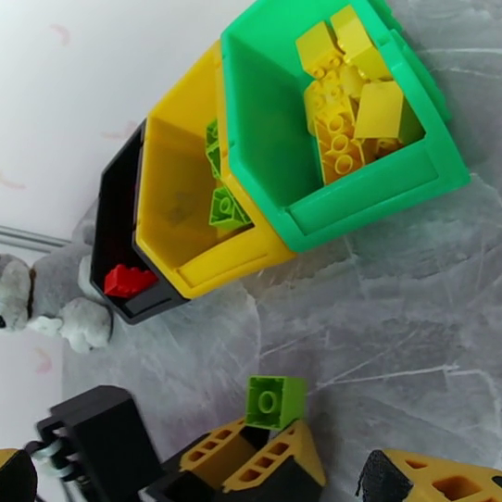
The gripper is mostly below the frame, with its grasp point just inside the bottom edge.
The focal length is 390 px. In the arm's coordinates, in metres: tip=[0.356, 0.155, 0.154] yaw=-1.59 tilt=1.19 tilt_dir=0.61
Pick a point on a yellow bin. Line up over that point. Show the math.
Yellow bin: pixel (176, 223)
Where the gripper would land: (428, 430)
Error right in the image: about -0.167 m
Error up in the image: about 0.180 m
Image right, in the arm's axes = (cos(yaw), sin(yaw)) = (cos(-1.59), sin(-1.59)) = (-0.019, -1.000)
Image up, in the arm's axes = (-sin(yaw), cos(yaw)) = (1.000, -0.019)
Move = error right * image right + error up * image up = -0.167 * (-0.019, -1.000) + 0.180 * (1.000, -0.019) = (0.183, 0.164) m
Target = tip + move = (0.356, 0.155) + (0.183, 0.164) = (0.539, 0.319) m
Distance to move = sqrt(0.183^2 + 0.164^2) = 0.246 m
Lined up already (within 0.02 m)? 0.246 >= 0.02, so no
